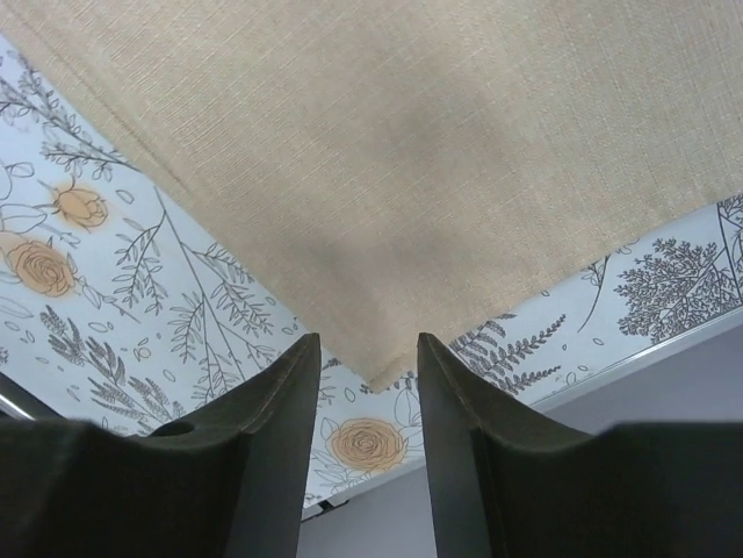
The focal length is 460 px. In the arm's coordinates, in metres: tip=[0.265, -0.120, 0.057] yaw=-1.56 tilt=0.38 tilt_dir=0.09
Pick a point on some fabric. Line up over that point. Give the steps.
Fabric: at (409, 165)
Spot straight below the gripper: (372, 274)
Gap right in the image ≈ 0.013 m
Gap up in the image ≈ 0.046 m
Image right, in the arm's axes = (cos(yaw), sin(yaw)) = (cos(-1.56), sin(-1.56)) = (0.011, -1.000)
Image up, in the arm's axes = (-sin(yaw), cos(yaw)) = (1.000, 0.011)
Move = gap right × image right + gap up × image up = 0.013 × (0.011, -1.000) + 0.046 × (1.000, 0.011) = (0.046, -0.012) m
Target = tip + move = (0.265, -0.120) + (0.046, -0.012) = (0.311, -0.132) m
Length of the move = √(0.046² + (-0.012)²) = 0.048 m
Lined up already (within 0.02 m)? 0.048 ≥ 0.02, so no
